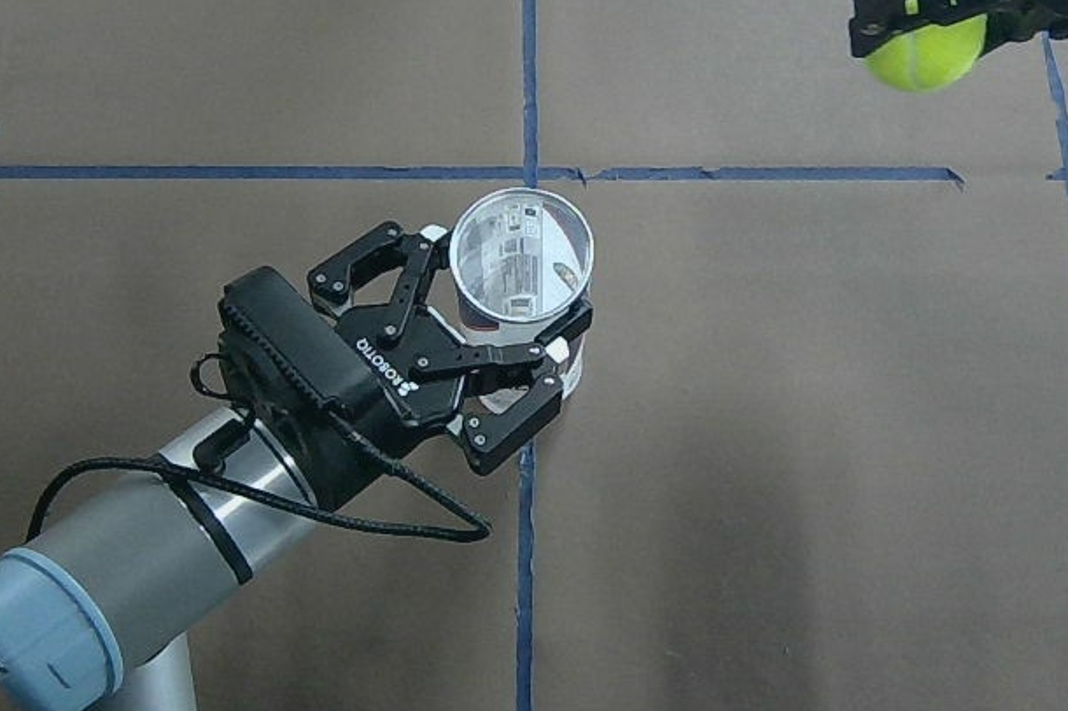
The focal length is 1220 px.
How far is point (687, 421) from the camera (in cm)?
83.0
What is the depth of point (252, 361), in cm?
52.9
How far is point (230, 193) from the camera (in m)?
0.892
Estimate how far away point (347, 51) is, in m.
0.932
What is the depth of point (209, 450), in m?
0.562
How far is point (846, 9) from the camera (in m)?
0.946
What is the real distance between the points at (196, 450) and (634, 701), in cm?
34.6
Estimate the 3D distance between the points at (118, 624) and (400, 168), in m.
0.446
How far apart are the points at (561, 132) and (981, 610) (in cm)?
44.0
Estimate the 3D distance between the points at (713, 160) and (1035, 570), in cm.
35.7
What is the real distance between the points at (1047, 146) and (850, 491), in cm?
30.6
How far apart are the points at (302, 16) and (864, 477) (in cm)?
53.9
